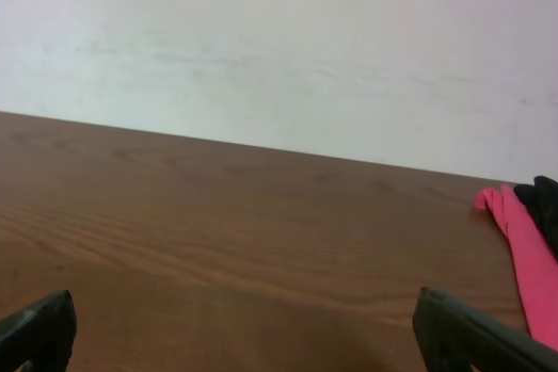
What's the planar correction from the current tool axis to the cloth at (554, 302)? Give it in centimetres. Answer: Shift 29.4cm right and 15.9cm down.
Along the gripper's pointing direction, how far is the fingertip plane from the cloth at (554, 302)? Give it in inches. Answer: Something like 7.1in.
